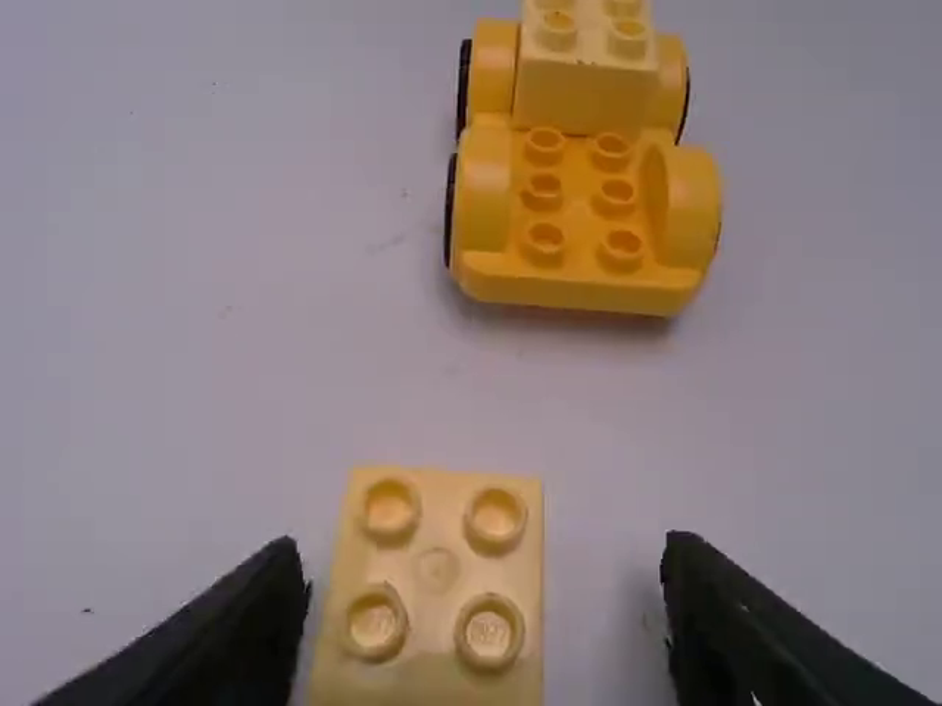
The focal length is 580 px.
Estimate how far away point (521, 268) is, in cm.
12.0
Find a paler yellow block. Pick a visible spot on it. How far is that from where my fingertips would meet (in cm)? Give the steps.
Where the fingertips would meet: pixel (486, 567), depth: about 9.5 cm
Paler yellow block: pixel (433, 606), depth: about 8.2 cm
Forward = object depth - fingertip depth = 8.2 - 9.5 = -1.3 cm
Right of the fingertips: about -0.8 cm
Down from the fingertips: about 0.1 cm
Straight-line distance = sqrt(forward^2 + right^2 + down^2) = sqrt((-1.3)^2 + (-0.8)^2 + 0.1^2) = 1.5 cm
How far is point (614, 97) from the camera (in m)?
0.135
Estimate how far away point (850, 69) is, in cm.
20.9
